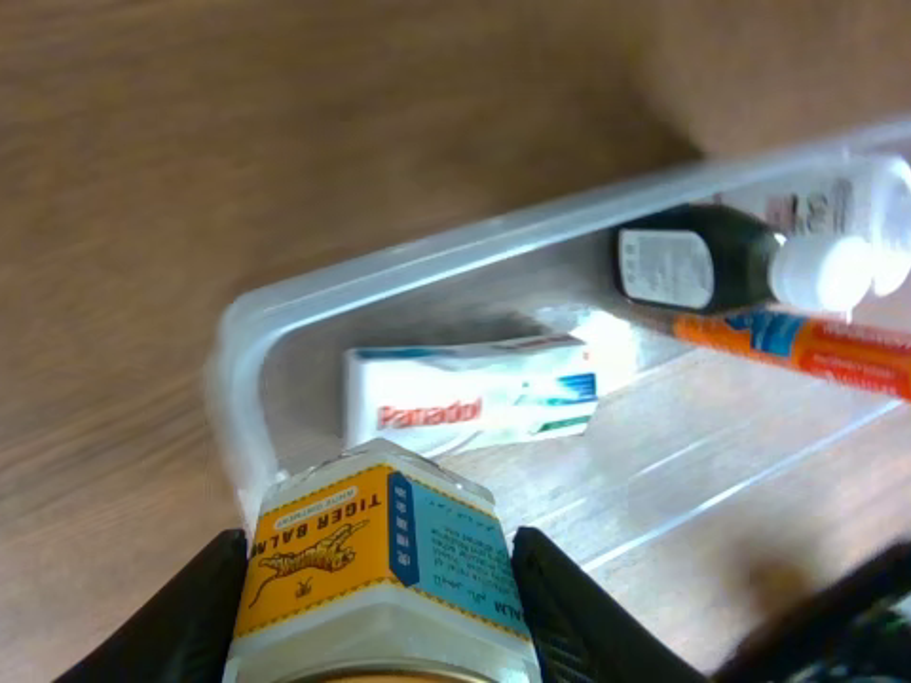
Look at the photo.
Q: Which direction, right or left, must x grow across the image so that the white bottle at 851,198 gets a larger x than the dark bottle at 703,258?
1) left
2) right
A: 2
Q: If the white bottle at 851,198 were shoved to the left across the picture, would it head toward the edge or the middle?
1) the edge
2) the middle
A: 2
